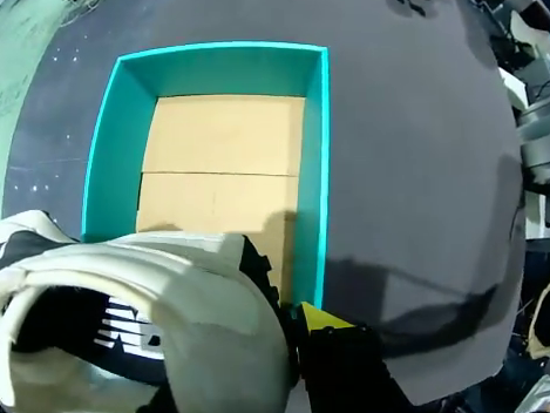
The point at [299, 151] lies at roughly 39.4 centimeters from the camera.
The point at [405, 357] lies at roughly 37.7 centimeters from the camera.
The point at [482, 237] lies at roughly 39.8 centimeters from the camera.
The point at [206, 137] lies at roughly 39.5 centimeters from the camera.
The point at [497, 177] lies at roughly 40.9 centimeters from the camera.
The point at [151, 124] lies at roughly 39.4 centimeters from the camera.
